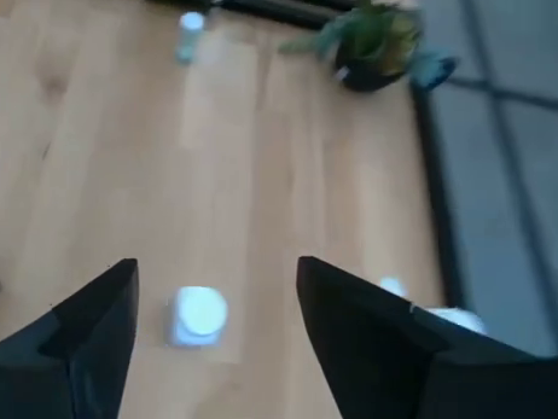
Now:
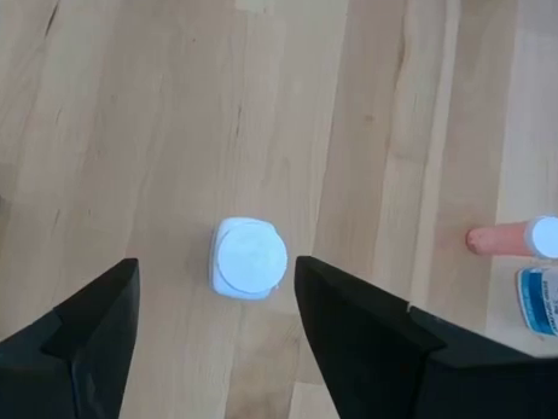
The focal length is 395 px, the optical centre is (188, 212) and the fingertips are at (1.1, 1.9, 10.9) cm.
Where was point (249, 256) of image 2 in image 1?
[204, 304]
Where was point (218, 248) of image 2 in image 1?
[178, 307]
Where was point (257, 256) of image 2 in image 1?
[210, 305]
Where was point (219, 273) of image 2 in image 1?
[180, 325]
